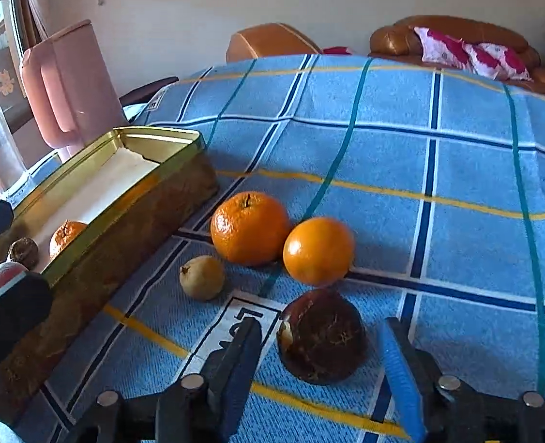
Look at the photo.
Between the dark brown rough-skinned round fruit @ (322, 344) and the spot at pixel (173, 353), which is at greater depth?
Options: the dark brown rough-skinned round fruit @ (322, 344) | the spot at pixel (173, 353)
the spot at pixel (173, 353)
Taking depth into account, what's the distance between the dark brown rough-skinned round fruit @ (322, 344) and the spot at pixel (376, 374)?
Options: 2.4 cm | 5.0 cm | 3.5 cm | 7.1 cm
3.5 cm
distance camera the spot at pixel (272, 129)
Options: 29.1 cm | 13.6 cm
29.1 cm
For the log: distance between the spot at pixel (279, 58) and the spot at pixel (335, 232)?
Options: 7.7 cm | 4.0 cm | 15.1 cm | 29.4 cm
29.4 cm
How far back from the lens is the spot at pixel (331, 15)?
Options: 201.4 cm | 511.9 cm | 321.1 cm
201.4 cm
